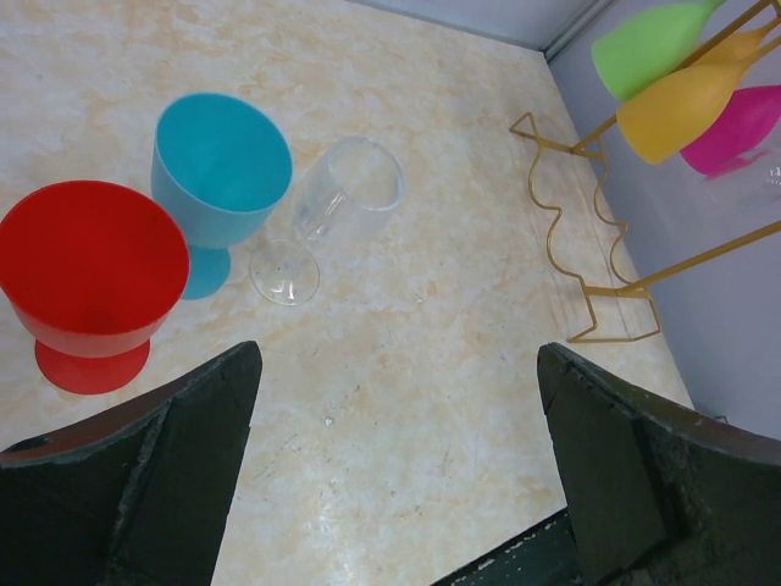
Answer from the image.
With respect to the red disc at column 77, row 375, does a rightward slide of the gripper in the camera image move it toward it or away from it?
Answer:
away from it
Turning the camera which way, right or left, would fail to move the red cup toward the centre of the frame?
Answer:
right
